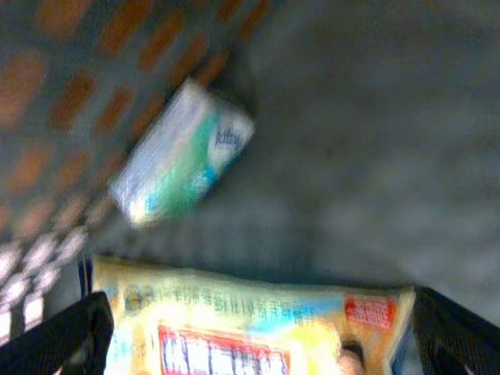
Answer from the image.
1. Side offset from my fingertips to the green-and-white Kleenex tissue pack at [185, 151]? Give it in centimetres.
3.9 centimetres left.
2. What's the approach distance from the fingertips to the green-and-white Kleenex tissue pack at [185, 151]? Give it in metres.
~0.088 metres.
